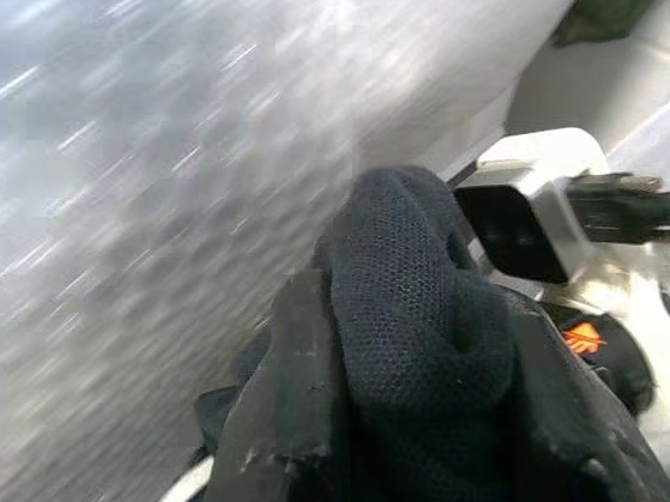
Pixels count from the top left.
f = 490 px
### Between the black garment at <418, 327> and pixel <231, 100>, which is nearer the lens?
The black garment at <418, 327>

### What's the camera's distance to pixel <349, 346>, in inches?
2.6 in

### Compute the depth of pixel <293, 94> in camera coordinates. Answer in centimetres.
10.6 cm

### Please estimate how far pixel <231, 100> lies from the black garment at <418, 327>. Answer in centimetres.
5.6 cm

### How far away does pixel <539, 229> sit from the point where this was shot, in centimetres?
14.4 cm

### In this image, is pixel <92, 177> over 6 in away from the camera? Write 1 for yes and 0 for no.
0

